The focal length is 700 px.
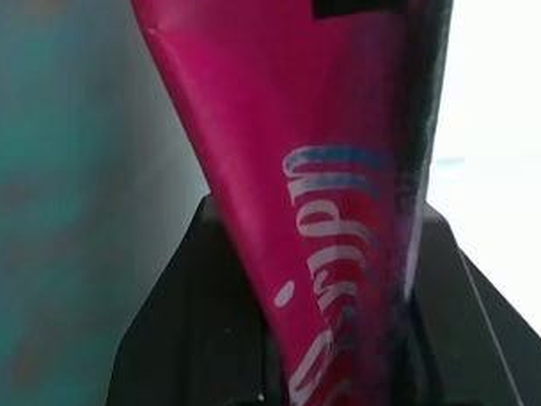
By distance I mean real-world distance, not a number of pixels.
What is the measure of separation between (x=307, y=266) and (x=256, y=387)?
11 millimetres

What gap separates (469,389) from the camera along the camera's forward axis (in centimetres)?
6.0

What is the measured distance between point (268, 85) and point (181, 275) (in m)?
0.023

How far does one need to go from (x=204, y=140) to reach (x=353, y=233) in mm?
15

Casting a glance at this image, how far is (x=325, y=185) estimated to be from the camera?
59 millimetres

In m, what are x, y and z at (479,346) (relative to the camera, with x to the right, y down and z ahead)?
(0.018, 0.013, 0.064)

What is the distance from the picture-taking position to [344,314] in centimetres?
6.2

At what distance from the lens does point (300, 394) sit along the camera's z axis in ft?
0.210

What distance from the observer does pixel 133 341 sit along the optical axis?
6.4cm

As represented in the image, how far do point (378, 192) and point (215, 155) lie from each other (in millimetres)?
14

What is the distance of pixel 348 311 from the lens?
0.203 feet

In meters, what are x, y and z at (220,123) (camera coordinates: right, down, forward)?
(-0.004, -0.007, 0.057)

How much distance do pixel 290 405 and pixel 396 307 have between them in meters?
0.013

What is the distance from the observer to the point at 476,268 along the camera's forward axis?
7.5 cm

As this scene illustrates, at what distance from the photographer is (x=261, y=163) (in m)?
0.058

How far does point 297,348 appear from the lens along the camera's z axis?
62mm

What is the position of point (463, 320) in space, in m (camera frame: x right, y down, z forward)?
(0.018, 0.011, 0.066)
